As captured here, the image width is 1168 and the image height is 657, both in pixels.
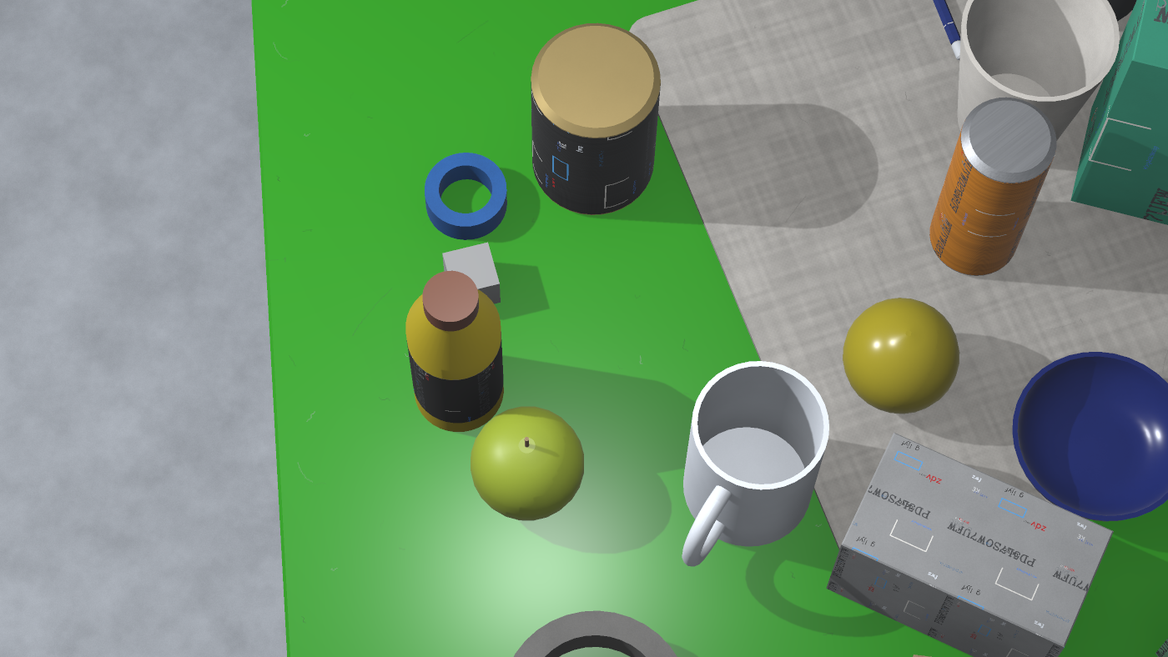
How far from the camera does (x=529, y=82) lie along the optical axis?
155.4 cm

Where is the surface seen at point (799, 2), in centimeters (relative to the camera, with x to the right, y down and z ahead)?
(13.5, -20.4, 157.5)

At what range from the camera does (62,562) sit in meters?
2.239

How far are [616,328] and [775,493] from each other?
0.605 ft

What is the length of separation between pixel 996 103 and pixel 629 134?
0.677ft

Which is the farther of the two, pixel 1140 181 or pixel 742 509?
pixel 1140 181

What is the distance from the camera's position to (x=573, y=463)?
1.407 metres

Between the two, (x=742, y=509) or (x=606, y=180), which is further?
(x=606, y=180)

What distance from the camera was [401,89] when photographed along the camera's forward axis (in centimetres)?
155.1

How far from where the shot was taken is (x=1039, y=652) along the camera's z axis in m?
1.356

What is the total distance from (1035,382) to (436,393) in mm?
345

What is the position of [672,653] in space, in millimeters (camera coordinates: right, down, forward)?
(49, 179, 1390)

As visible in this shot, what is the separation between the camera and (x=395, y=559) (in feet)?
4.704

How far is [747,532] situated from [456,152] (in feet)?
0.999

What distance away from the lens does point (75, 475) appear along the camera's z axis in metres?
2.271

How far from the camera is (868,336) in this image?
4.671 feet
